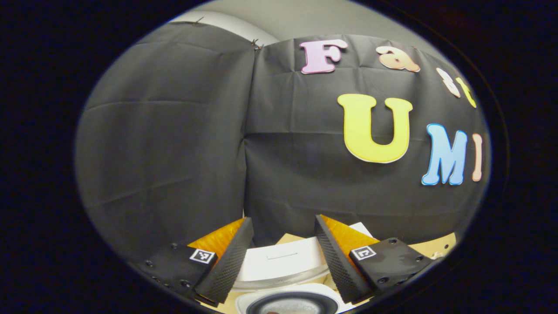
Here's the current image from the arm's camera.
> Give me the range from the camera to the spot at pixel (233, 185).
73.1 centimeters
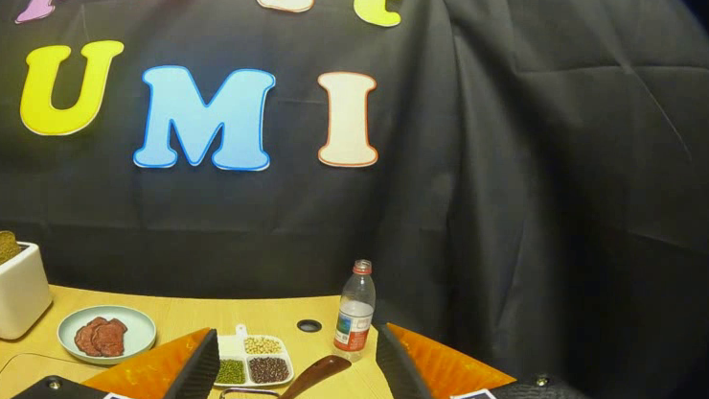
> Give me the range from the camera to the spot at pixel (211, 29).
62.0 centimeters
